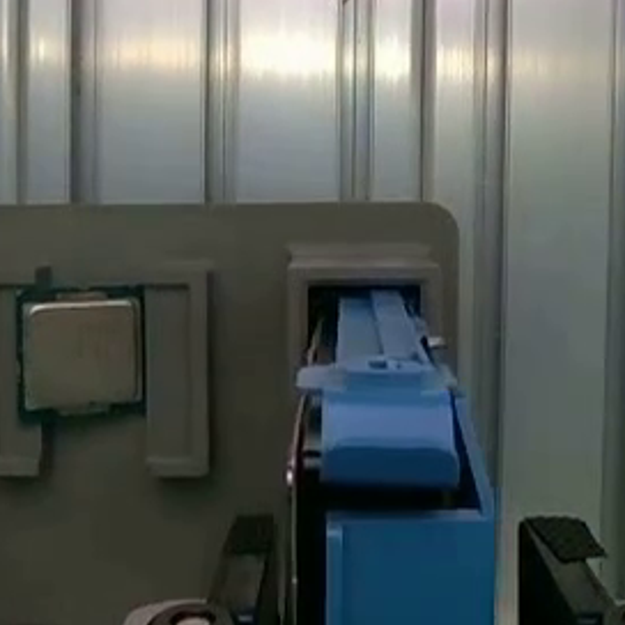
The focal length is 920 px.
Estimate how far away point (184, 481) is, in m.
0.26
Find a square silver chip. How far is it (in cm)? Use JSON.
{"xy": [79, 341], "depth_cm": 25.3}
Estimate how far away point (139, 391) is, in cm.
25.8
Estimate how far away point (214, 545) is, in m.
0.26
